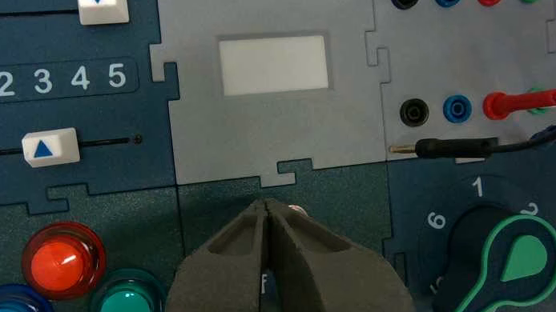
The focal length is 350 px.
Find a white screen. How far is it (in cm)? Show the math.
Position in the image: (273, 65)
Edge pixels: (221, 68), (326, 60)
Apparent size = sqrt((326 - 221)^2 + (68 - 60)^2) = 105 px
Real size: about 4.8 cm
Depth = focal length * real size / apparent size = 350 * 4.8 / 105 = 16.0 cm
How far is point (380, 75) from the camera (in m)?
0.163
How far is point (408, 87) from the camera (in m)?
0.165
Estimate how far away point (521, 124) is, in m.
0.175
